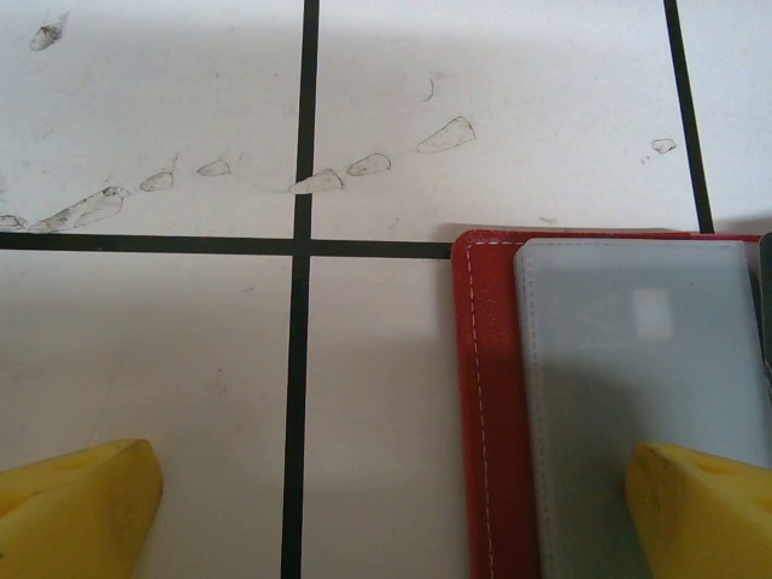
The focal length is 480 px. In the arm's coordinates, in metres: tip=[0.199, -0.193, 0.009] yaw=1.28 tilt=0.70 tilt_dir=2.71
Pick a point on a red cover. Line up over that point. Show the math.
Red cover: at (497, 445)
Where the gripper would land: (387, 462)
Error right in the image ≈ 0.022 m
Error up in the image ≈ 0.003 m
Image right, in the arm's axes = (cos(yaw), sin(yaw)) = (cos(1.28), sin(1.28)) = (0.287, 0.958)
Image up, in the arm's axes = (-sin(yaw), cos(yaw)) = (-0.958, 0.287)
Move = error right · image right + error up · image up = 0.022 · (0.287, 0.958) + 0.003 · (-0.958, 0.287) = (0.003, 0.022) m
Goal = tip + move = (0.199, -0.193) + (0.003, 0.022) = (0.202, -0.171) m
Length of the move = √(0.003² + 0.022²) = 0.022 m
Lined up already (within 0.02 m)? 0.022 ≥ 0.02, so no
